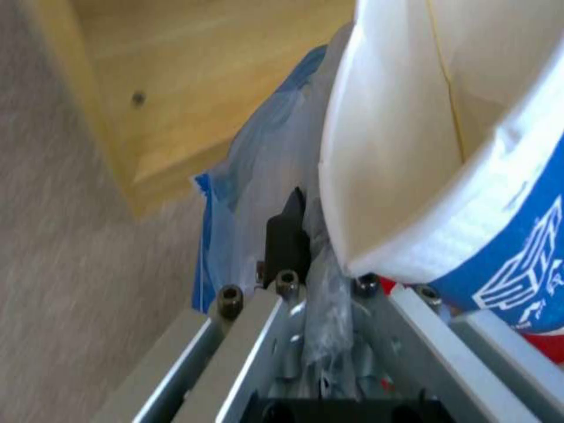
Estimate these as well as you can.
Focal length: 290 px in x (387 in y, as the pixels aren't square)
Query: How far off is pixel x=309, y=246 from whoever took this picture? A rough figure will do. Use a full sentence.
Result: Pixel x=309, y=246 lies at roughly 12 cm from the camera.
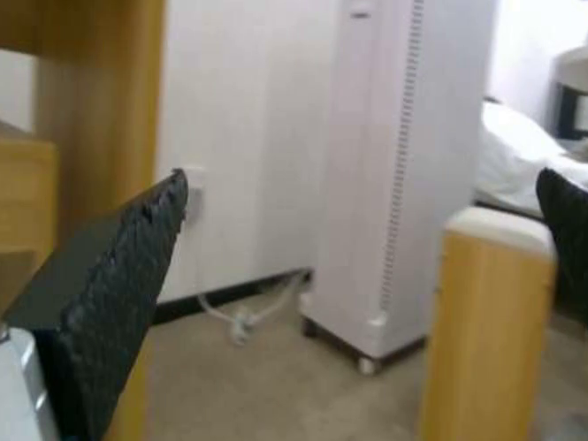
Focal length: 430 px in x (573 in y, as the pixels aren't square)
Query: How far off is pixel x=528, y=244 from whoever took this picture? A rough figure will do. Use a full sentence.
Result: Pixel x=528, y=244 lies at roughly 87 cm from the camera.
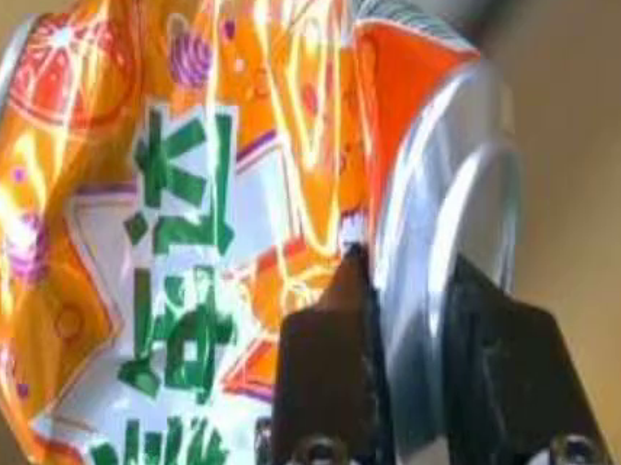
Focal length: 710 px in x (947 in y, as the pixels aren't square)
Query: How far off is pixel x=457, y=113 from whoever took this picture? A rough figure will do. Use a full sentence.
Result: Pixel x=457, y=113 lies at roughly 14 cm from the camera.
